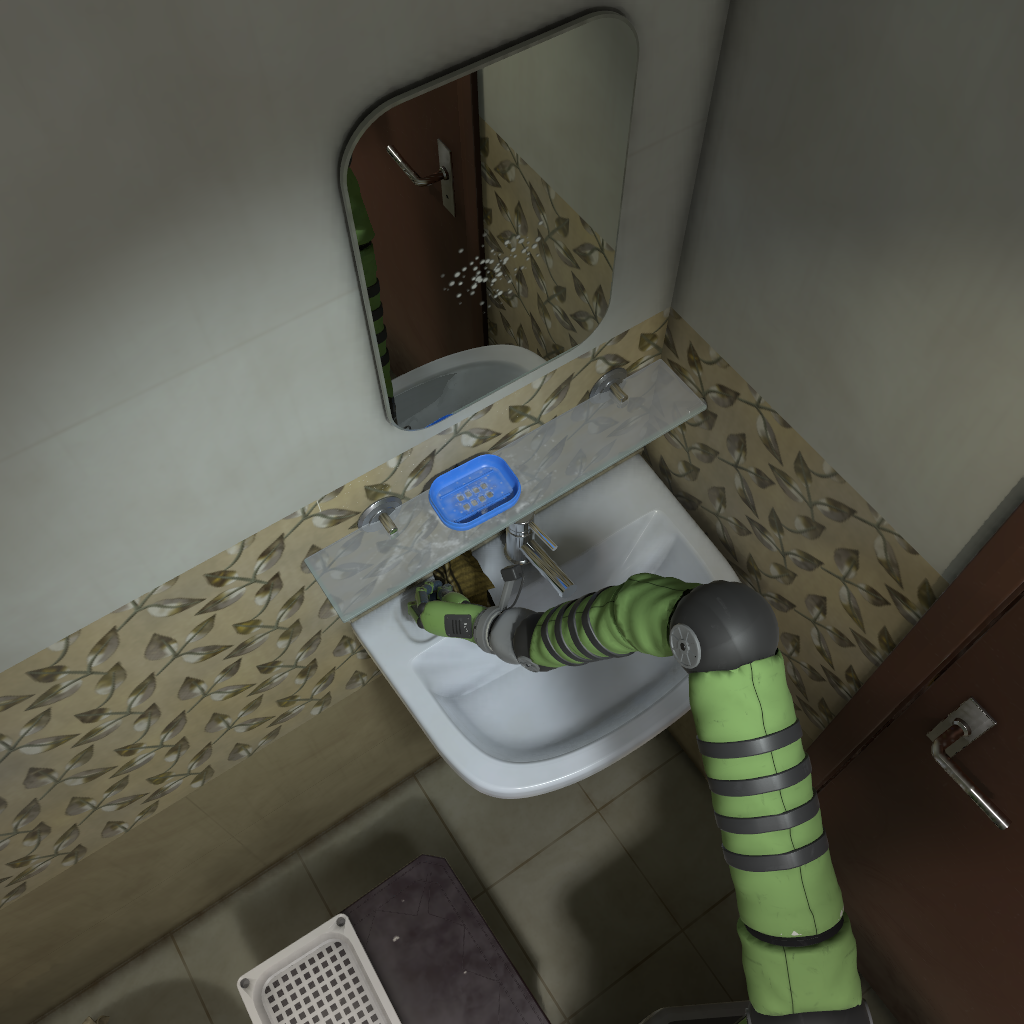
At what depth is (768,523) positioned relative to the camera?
55.00 inches

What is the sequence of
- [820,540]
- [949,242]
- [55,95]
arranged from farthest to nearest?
[820,540] → [949,242] → [55,95]

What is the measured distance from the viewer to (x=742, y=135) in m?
1.03

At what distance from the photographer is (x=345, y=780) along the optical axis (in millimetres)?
1997

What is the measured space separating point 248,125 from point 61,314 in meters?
0.21

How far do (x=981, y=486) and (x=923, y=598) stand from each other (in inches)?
8.73

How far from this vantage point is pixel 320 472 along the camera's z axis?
1.14 m

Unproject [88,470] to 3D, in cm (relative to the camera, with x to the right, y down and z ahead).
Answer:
(-39.9, -3.9, 91.9)

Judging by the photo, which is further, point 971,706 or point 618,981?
point 618,981

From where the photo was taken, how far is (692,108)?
1041mm

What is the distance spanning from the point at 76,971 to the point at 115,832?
1.914ft

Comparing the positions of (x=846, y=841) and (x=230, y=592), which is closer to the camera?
(x=230, y=592)

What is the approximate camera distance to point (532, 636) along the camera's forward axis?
122.6 centimetres

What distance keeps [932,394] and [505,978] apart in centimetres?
119.4

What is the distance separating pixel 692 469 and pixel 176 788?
96.0cm

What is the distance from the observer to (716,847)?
84.38 inches

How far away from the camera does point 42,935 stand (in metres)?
1.68

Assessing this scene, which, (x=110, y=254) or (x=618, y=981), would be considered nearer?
(x=110, y=254)

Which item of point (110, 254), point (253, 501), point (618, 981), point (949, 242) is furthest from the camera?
point (618, 981)

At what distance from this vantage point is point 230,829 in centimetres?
182.5

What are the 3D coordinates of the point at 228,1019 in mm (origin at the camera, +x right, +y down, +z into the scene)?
(-576, 1031, 1981)

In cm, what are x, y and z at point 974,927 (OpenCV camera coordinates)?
(70.5, 63.3, 148.6)

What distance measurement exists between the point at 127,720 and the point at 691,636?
2.638 feet
